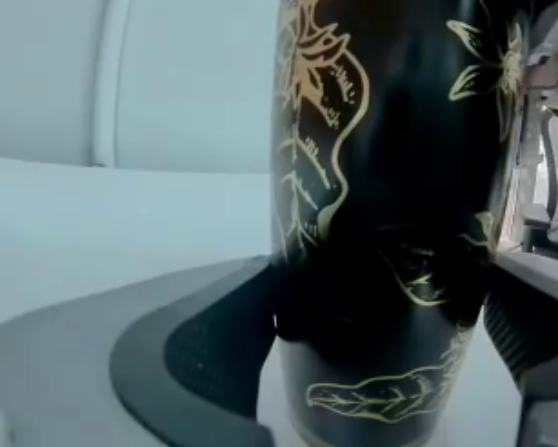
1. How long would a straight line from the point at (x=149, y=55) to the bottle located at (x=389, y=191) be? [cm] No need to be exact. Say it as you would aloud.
fifty-eight centimetres
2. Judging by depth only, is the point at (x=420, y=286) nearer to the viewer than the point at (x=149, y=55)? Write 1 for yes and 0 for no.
1
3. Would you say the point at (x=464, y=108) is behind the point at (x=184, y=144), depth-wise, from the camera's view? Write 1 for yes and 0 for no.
0
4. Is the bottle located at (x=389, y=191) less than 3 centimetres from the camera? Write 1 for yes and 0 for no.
0
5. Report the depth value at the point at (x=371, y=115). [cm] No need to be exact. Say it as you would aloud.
six centimetres
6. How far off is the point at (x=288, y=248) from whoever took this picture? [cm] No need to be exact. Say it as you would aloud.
ten centimetres
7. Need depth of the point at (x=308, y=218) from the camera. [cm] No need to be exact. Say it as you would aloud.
nine centimetres
